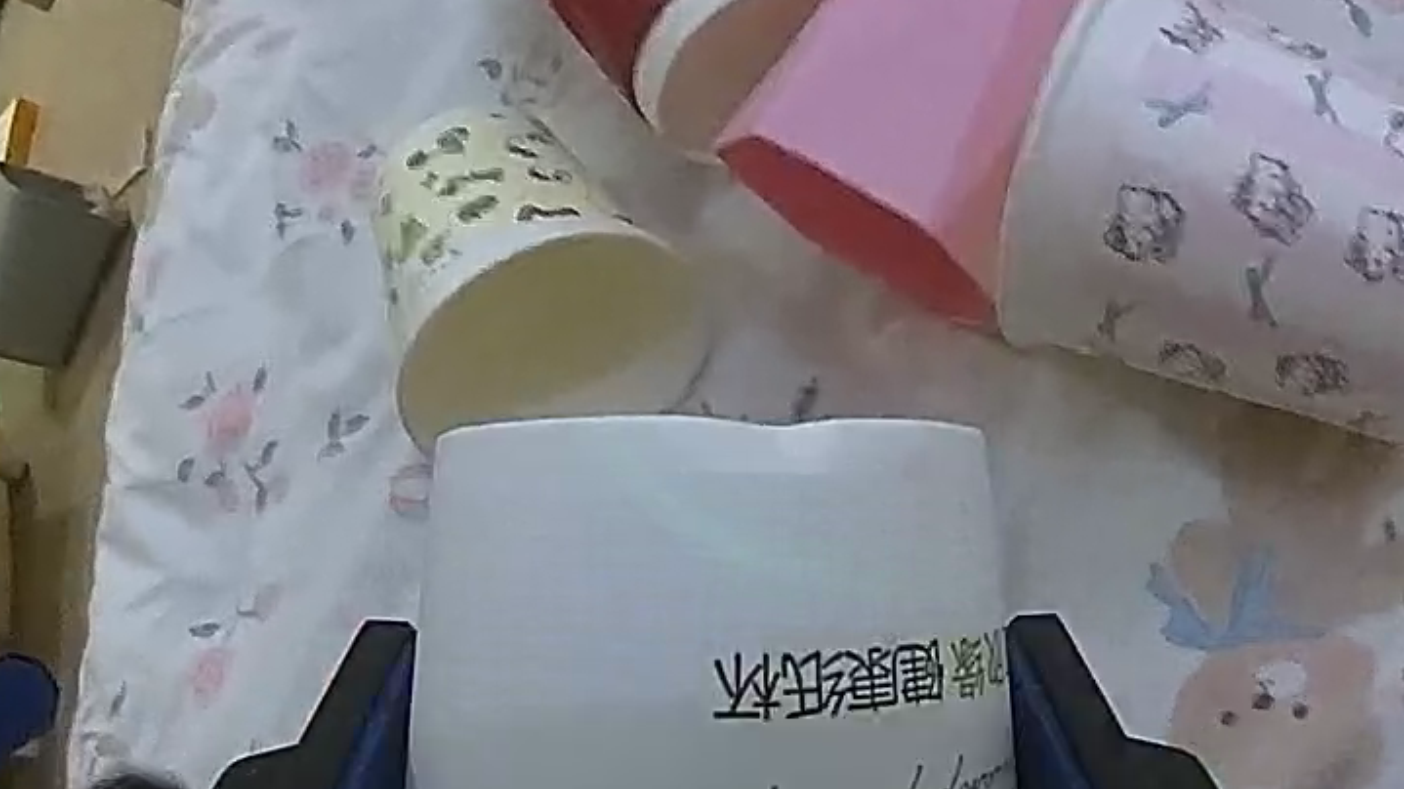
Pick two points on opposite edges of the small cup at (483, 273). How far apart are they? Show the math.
Real size ≈ 5.9 cm
Endpoints: (386, 290), (662, 244)
Size in the image = sqrt((662 - 386)^2 + (290 - 244)^2) = 280 px
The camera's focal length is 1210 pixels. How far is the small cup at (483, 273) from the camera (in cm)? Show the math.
Depth = focal length * real size / size in the image = 1210 * 5.9 / 280 = 25.5 cm
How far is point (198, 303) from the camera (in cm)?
38.9
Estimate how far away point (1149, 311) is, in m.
0.173
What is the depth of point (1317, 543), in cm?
18.5
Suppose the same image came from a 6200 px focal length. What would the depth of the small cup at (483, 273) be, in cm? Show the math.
Depth = focal length * real size / size in the image = 6200 * 5.9 / 280 = 130.6 cm
